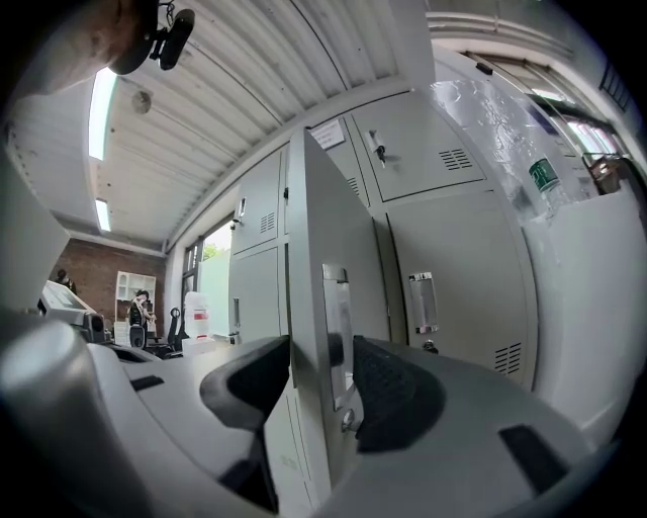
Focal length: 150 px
Looking at pixel column 434, row 261 and pixel column 308, row 169, the camera sits closer to pixel column 308, row 169.
Between pixel column 200, row 269 and pixel column 440, row 252, the one lying at greater depth is pixel column 200, row 269.
The camera depth at pixel column 338, row 123 is 44.2 centimetres.
The picture puts pixel column 403, row 255 at a depth of 28.1 centimetres.
Relative to the camera, pixel column 377, row 248 sits at a depth of 30.2 centimetres.
The vector from pixel column 308, row 169 to pixel column 440, row 252 has a length of 27.5 centimetres.
